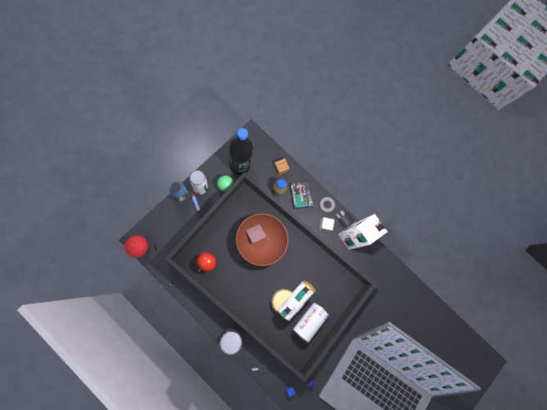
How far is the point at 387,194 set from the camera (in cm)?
226.4

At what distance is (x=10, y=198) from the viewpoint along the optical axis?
197.9 centimetres

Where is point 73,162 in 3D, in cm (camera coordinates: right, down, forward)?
(-118.4, -25.2, 206.5)

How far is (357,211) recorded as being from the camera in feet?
7.268

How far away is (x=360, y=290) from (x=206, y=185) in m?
0.663

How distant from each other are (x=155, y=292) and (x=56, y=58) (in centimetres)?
158.7

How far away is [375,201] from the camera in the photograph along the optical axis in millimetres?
2244

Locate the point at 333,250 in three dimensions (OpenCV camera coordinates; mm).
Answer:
(206, 159, 1228)

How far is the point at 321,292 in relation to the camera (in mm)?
1266

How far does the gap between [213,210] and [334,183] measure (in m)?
1.192

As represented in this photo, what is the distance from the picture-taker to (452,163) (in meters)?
2.363

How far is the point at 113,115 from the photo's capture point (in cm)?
215.4

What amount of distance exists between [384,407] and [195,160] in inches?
62.66

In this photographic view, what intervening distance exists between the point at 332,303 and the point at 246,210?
0.453 m

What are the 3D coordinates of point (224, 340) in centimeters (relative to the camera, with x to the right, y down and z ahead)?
(-15.1, 41.6, 108.1)

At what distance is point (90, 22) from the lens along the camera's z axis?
2262mm

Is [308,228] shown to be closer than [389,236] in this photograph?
Yes

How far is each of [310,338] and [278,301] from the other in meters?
0.158

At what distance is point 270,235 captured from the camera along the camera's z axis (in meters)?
1.280
